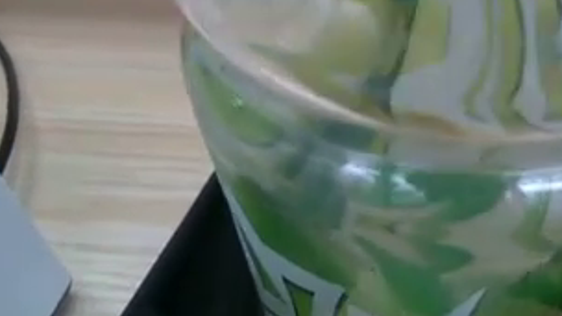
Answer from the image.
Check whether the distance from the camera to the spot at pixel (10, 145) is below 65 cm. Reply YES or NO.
YES.

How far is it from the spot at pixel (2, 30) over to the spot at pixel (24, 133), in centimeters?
10.4 cm.

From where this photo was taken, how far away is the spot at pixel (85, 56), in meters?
0.376 m.

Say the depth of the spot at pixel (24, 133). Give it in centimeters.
33.2 cm.

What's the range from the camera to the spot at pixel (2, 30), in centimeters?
40.2 cm.

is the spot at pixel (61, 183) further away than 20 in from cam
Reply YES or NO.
NO.

